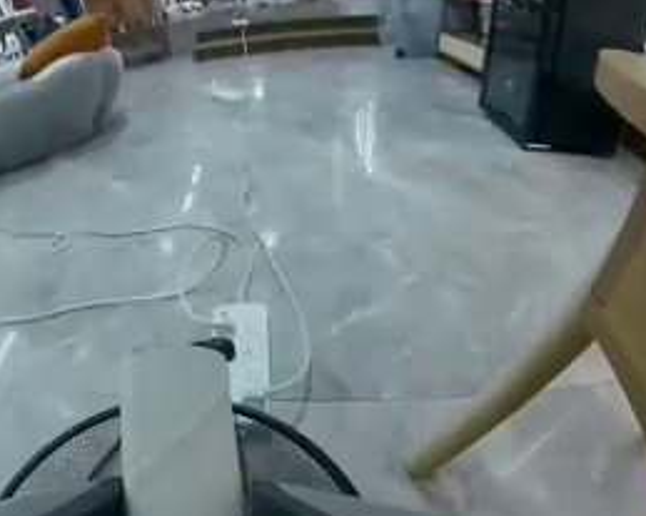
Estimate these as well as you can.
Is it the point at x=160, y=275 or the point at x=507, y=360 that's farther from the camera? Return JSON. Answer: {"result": "point at x=160, y=275"}
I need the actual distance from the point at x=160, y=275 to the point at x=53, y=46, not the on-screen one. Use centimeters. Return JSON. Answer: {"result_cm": 110.1}
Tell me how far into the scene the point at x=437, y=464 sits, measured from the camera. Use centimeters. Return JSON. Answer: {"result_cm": 41.2}
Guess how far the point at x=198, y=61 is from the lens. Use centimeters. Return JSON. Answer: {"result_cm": 259.0}
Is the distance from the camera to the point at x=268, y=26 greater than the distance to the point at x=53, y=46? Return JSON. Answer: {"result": true}
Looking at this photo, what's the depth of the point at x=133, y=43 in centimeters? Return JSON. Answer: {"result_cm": 275.3}
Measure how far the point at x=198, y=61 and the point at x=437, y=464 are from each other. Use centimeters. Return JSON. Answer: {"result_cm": 295.6}
